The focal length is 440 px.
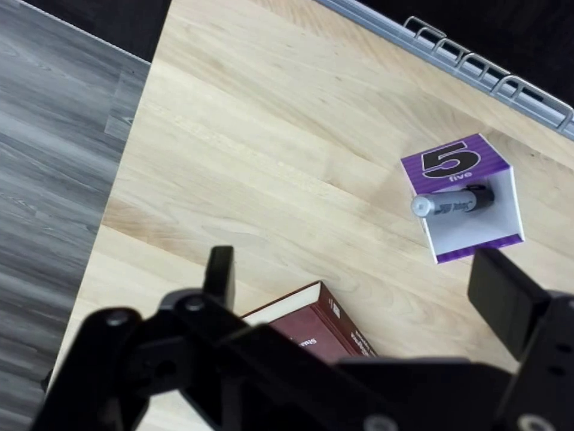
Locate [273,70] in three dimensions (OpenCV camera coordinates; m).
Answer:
(-0.013, -0.138, 0.417)

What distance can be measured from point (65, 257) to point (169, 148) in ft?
4.53

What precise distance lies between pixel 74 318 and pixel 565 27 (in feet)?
4.38

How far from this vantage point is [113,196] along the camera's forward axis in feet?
1.61

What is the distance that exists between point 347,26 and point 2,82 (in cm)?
129.3

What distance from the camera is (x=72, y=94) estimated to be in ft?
4.27

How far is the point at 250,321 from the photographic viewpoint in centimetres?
55.6

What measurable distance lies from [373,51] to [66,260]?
1.56m

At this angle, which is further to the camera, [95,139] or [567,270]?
[95,139]

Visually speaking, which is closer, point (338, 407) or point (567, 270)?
point (338, 407)

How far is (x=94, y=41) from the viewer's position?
4.002 ft

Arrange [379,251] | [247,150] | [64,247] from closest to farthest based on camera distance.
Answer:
[247,150] → [379,251] → [64,247]

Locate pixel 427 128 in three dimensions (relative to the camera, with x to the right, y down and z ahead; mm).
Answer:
(139, -86, 441)

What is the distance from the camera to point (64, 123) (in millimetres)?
1350

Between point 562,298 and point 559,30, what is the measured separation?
1.33 m

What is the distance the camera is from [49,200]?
4.914 feet

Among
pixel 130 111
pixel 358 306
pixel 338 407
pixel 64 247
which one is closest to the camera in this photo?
pixel 338 407

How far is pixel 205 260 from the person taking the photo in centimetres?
53.2

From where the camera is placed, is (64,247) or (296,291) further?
(64,247)

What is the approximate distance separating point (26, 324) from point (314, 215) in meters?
1.80

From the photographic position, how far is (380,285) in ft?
1.77

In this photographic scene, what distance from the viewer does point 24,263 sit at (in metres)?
1.65

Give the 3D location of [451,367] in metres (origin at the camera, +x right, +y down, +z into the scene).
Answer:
(0.036, 0.033, 0.097)
